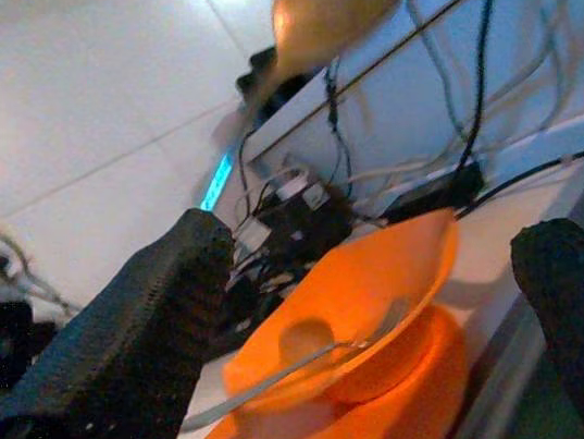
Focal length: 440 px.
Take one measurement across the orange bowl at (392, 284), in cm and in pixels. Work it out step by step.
True span ≈ 15.6 cm
Edge pixels: (278, 410), (454, 217)
Span in pixels = √((454 - 278)² + (410 - 217)²) = 261 px
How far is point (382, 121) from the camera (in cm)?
57.7
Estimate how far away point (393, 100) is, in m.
0.541
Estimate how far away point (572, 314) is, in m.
0.078
